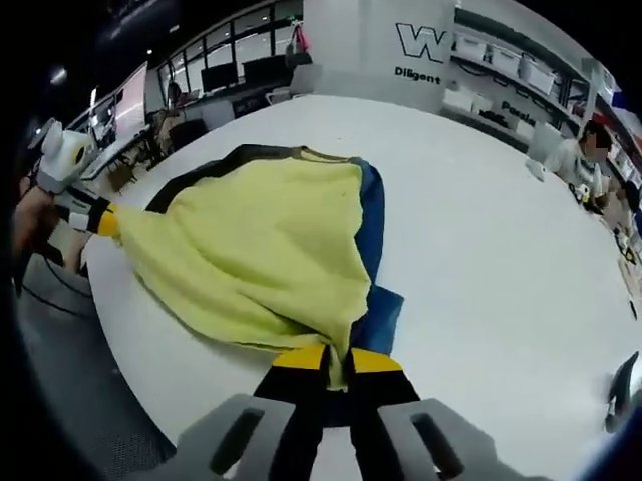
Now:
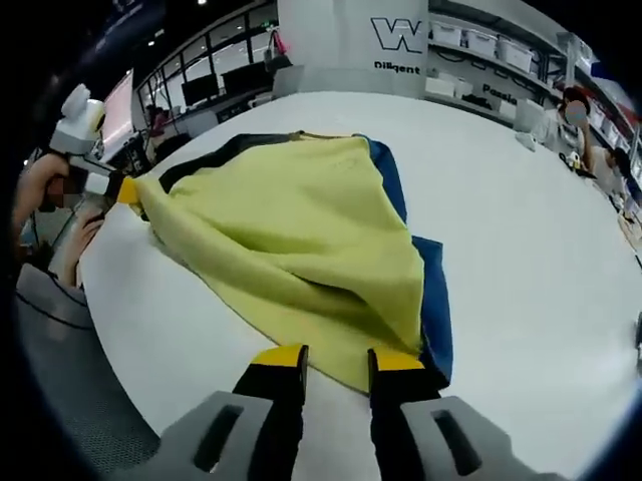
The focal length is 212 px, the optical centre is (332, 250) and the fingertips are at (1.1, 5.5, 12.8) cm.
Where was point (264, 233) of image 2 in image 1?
[241, 263]
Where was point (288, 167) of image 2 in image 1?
[282, 192]
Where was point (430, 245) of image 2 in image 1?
[392, 298]
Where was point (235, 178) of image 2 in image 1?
[231, 197]
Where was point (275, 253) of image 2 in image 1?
[250, 281]
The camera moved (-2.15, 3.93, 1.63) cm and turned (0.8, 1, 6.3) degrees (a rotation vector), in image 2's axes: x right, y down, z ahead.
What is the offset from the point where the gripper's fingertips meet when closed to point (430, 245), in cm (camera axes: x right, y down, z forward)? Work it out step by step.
Match in image 1: (392, 298)
Lens distortion: small
Corrected for the turn = (392, 298) rotated by (-0.8, -1, -6.3) degrees = (393, 294)
Disparity in y = 294 - 245 = 49 px
Pixels from centre = 294 - 250 = 44 px
Depth = (focal length * move down - pixels from centre * move ahead) / disparity = (212 * 3.93 - 44 * 1.63) / 49 = (833.16 - 71.72) / 49 = 761.44 / 49 = 15.5 cm
Right of the camera ≈ 7.8 cm
Down from the camera ≈ -0.4 cm
From the fingertips = (right, down, depth) - fingertips = (7.8, -0.4, 15.5) - (1.1, 5.5, 12.8) = (6.7, -5.9, 2.7) cm
Would the fingertips close on that exact spot? no
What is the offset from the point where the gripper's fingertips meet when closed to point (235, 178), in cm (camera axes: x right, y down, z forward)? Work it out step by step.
Match in image 1: (231, 197)
Lens distortion: too large to triangulate
Depth by eye ≈ 24.6 cm
Right of the camera ≈ -12.8 cm
Down from the camera ≈ -9.4 cm
From the fingertips = (right, down, depth) - fingertips = (-12.8, -9.4, 24.6) - (1.1, 5.5, 12.8) = (-13.9, -14.9, 11.8) cm
Would the fingertips close on that exact spot? no
